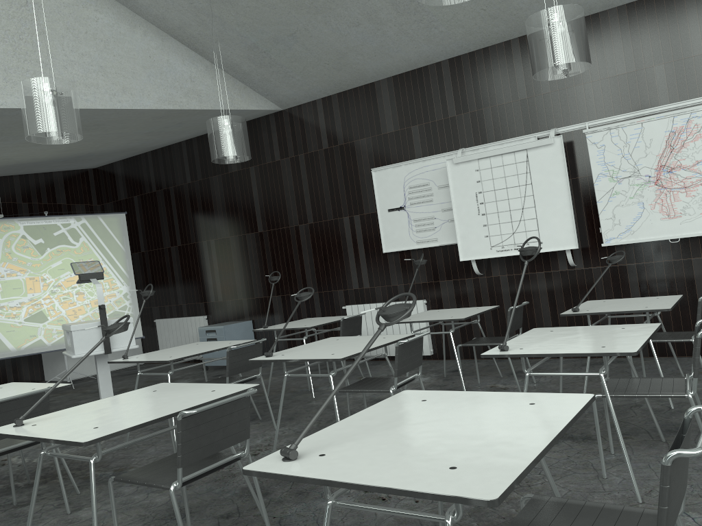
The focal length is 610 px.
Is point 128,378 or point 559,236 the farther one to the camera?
point 128,378

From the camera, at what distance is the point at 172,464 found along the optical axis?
2561mm

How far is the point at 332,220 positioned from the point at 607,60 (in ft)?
11.3

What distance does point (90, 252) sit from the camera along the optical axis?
27.3 ft

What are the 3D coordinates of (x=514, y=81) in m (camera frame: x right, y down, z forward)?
(1.66, -1.85, 6.19)

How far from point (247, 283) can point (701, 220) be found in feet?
17.8

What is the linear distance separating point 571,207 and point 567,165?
1.60 ft

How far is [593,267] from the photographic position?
230 inches

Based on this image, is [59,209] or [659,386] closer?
[659,386]

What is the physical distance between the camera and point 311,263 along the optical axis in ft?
25.2

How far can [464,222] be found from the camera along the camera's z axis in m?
6.29

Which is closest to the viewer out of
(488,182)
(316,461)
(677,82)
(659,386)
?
(316,461)

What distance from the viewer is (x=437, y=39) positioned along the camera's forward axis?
626cm

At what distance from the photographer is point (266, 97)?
7.54 metres

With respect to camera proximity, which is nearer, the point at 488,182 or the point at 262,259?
the point at 488,182

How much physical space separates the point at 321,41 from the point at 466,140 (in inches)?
72.8

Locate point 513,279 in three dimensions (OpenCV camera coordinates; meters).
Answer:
(1.68, 0.17, 6.27)

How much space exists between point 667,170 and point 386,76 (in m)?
3.17

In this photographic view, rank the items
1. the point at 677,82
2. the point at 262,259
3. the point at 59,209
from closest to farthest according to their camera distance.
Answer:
the point at 677,82 < the point at 262,259 < the point at 59,209

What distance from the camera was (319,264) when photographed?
7.62 meters

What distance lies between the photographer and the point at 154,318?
9428 mm

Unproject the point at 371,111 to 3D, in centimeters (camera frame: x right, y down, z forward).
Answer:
(24, -177, 710)

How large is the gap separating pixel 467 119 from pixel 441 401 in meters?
4.91
